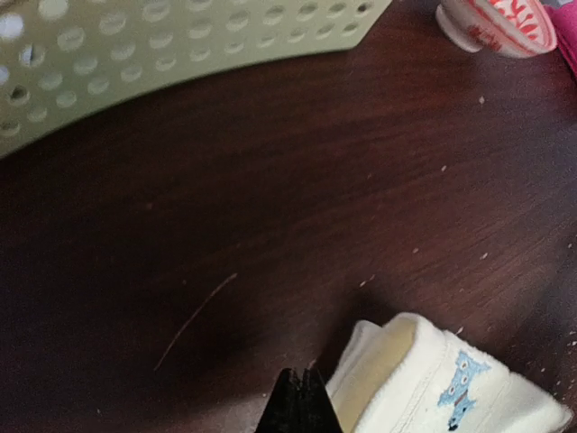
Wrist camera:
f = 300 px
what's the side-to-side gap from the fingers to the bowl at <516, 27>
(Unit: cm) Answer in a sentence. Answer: Seen from the wrist camera, the bowl is offset from the fingertips by 13.1 cm right.
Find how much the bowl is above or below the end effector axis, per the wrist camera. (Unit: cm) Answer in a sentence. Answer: On the wrist cam picture, the bowl is away from where the fingers aim, vertically, by 14.5 cm up.
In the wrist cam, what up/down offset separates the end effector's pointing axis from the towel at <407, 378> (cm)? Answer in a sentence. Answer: Viewed through the wrist-mounted camera, the towel at <407, 378> is displaced vertically from the gripper's boresight by 1.3 cm down.
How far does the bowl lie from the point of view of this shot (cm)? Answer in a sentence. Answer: In this image, the depth of the bowl is roughly 12.3 cm.
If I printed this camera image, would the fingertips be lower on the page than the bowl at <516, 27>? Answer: Yes.
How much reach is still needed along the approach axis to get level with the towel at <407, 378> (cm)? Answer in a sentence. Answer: The along-axis distance from the fingertips to the towel at <407, 378> works out to 0.9 cm.
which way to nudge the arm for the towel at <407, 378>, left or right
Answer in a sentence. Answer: Compared with the jaws, the towel at <407, 378> is off to the right.
